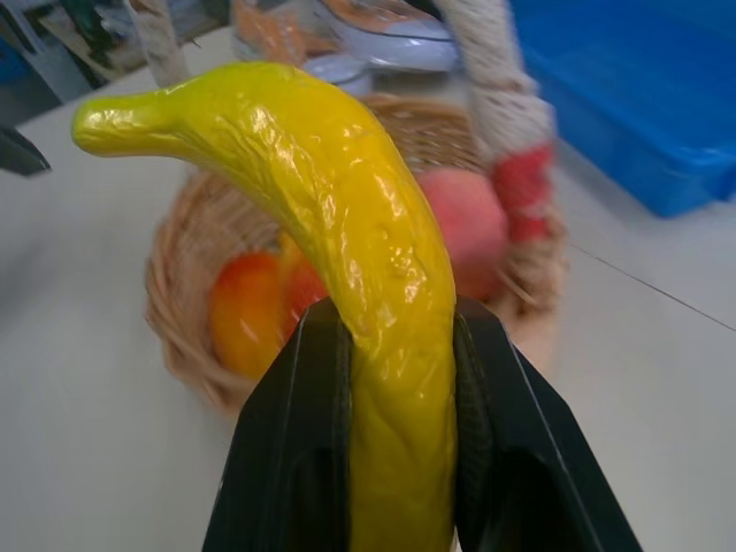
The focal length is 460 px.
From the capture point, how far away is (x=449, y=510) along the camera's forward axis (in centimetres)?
6.5

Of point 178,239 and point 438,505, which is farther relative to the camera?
point 178,239

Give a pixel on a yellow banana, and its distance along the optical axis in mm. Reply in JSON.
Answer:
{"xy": [358, 265], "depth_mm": 75}

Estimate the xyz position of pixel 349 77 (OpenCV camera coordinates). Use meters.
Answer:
(-0.013, -0.187, 0.426)

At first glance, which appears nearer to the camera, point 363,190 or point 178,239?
point 363,190

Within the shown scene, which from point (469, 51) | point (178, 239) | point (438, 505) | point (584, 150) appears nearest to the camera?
point (438, 505)

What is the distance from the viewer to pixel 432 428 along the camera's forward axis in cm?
6.6

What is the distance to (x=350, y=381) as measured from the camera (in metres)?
0.069

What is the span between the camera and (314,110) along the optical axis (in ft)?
0.284

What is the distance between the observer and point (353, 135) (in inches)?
3.32

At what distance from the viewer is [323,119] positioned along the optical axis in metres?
0.086

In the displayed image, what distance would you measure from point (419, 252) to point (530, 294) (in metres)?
0.096

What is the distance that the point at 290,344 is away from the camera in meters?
0.069

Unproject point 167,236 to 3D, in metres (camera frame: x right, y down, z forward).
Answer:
(-0.096, -0.020, 0.223)

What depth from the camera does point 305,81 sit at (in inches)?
3.63

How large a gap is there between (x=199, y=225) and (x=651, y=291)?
27.1cm

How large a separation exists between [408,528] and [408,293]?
34 mm

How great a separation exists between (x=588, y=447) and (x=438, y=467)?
0.80 inches
